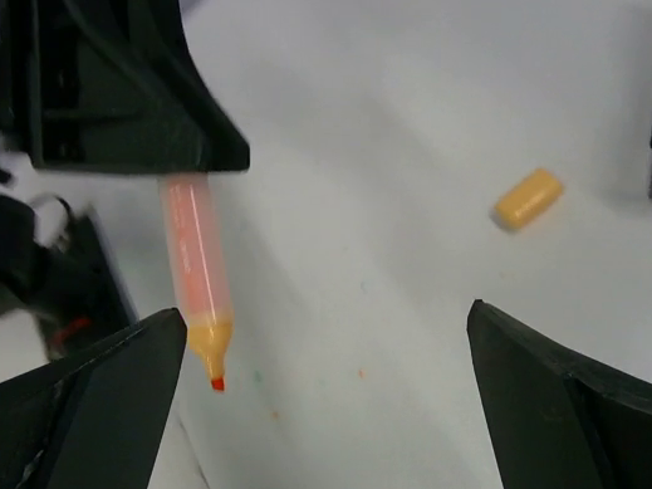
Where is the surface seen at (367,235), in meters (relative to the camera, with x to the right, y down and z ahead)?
(0.032, -0.007, 0.384)

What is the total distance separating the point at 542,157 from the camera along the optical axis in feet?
1.13

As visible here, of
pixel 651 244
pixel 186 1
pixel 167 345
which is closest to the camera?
pixel 167 345

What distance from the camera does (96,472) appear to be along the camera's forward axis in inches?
3.83

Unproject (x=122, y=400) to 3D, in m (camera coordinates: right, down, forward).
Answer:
(-0.044, 0.034, 0.108)

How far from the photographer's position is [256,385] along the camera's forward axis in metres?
0.38

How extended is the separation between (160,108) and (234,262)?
0.810 ft

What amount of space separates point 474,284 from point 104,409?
0.891 ft

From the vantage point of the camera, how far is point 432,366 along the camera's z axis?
0.32 meters

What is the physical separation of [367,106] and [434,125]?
6.9 centimetres

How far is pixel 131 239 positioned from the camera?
1.662ft

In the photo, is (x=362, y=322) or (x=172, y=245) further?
(x=362, y=322)

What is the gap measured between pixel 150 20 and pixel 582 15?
1.060ft

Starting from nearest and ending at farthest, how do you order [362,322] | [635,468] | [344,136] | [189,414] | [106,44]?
[635,468], [106,44], [362,322], [189,414], [344,136]

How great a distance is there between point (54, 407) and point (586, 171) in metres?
0.34

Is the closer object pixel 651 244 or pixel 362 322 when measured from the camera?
pixel 651 244

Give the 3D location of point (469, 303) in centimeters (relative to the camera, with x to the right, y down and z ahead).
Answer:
(9.5, 3.9, 32.7)

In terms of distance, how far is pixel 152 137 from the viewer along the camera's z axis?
201mm

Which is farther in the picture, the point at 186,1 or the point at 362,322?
the point at 186,1

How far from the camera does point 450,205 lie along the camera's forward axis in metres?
0.36

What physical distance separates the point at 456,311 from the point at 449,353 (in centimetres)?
2.9

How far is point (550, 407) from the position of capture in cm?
9.0

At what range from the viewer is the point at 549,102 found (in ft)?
1.18
